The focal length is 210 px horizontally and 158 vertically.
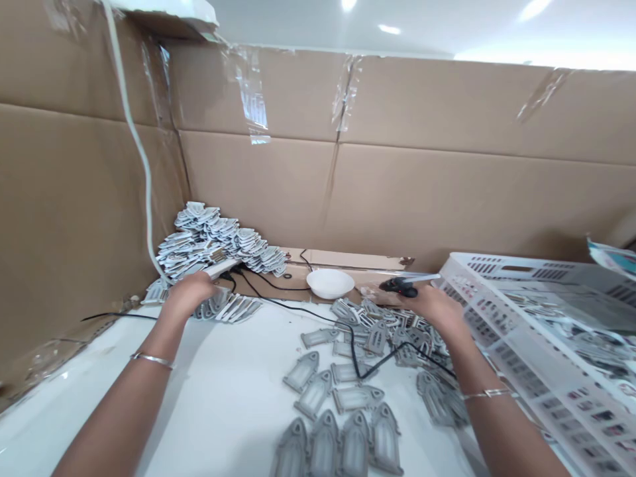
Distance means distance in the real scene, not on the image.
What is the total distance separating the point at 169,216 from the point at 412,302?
0.57 meters

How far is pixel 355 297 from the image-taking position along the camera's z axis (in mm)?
533

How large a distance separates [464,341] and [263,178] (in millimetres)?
540

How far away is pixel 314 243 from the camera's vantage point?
61.5cm

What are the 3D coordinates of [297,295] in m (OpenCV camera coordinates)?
(-0.052, 0.190, 0.518)

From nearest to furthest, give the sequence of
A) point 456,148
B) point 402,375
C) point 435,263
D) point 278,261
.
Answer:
point 402,375 < point 456,148 < point 278,261 < point 435,263

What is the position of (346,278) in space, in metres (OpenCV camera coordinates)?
(0.071, 0.137, 0.539)

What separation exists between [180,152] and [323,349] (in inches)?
24.61

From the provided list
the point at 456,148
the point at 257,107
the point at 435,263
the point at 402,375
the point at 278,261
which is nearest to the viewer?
the point at 402,375

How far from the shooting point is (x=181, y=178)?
0.47m

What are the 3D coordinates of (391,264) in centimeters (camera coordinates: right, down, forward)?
(24.7, 11.8, 72.9)

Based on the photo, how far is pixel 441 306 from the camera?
0.35m

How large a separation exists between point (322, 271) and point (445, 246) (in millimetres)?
372

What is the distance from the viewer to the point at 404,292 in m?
0.42

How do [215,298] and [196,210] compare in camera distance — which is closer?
[215,298]

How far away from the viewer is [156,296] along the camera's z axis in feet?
1.41

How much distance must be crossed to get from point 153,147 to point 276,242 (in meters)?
0.39

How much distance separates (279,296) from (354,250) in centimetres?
28.0

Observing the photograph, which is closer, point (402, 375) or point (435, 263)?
point (402, 375)

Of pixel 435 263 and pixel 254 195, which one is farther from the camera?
pixel 435 263

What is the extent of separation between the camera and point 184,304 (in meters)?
0.29

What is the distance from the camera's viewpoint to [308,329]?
1.400 feet

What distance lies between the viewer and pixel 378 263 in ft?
2.39
